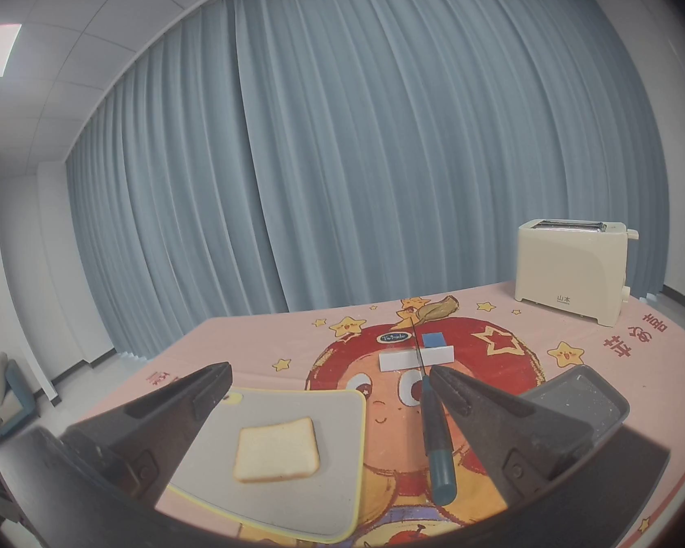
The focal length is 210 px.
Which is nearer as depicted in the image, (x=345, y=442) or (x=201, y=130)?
(x=345, y=442)

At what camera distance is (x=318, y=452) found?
7.63 inches

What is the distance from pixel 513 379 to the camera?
0.222 meters

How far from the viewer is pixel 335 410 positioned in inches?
10.01

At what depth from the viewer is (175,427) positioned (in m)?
0.050

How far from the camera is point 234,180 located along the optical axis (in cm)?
96.3

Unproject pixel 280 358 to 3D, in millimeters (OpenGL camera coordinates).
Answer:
(-121, -167, -392)

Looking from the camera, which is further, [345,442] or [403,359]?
[403,359]

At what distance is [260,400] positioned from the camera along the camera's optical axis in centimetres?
28.6

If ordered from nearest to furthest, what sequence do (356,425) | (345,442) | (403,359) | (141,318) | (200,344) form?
(345,442) < (356,425) < (403,359) < (200,344) < (141,318)

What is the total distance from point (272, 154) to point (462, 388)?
1135mm

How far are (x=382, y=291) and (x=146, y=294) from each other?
1.908 m

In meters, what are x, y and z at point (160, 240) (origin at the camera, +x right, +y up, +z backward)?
(-1.299, 0.227, -1.196)

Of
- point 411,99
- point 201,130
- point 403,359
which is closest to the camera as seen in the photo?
point 403,359

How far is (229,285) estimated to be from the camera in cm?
119.7

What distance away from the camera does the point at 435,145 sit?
0.793 meters

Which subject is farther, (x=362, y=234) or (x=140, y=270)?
(x=140, y=270)

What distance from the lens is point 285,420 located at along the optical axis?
246mm

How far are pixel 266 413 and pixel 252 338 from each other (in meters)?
0.255

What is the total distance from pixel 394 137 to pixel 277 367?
0.961 m

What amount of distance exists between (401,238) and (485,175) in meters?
0.502

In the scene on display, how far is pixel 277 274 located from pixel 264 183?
1.554 feet

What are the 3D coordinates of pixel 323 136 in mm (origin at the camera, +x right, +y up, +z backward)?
(-87, 647, -879)
